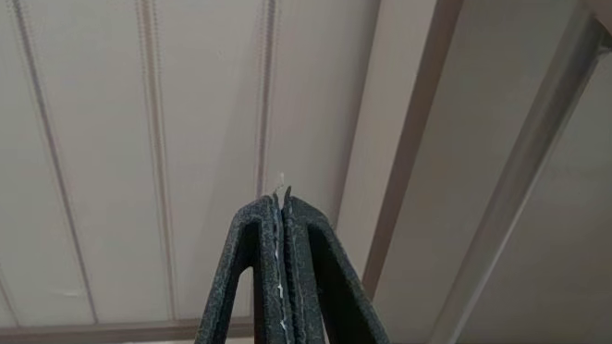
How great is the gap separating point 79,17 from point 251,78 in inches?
7.28

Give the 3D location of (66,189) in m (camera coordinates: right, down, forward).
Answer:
(-0.294, 0.020, 0.716)

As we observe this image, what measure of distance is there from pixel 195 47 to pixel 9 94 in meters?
0.206

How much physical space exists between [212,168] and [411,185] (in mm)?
238

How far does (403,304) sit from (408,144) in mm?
404

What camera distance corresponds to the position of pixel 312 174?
29.80 inches

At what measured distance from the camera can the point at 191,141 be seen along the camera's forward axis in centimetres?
69.7

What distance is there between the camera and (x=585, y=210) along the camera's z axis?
0.800m

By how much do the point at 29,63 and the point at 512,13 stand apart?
480 mm

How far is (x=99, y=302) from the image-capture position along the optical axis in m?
0.862

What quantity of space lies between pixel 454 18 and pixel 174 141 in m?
0.354

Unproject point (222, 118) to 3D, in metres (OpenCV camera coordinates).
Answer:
(-0.094, -0.059, 0.685)

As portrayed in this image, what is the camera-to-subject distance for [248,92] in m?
0.669

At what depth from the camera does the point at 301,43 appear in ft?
2.098

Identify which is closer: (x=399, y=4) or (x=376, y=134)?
(x=399, y=4)

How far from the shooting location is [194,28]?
0.612 m

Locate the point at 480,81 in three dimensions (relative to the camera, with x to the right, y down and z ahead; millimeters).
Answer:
(172, -88, 644)

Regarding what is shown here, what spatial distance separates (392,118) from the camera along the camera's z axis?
575 mm

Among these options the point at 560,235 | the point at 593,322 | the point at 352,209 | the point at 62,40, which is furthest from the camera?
the point at 593,322

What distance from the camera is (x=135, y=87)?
0.642 meters

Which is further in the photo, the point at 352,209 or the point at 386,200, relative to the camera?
the point at 352,209

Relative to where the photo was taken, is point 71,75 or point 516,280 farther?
point 516,280

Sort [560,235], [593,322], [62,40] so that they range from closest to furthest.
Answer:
[62,40] < [560,235] < [593,322]
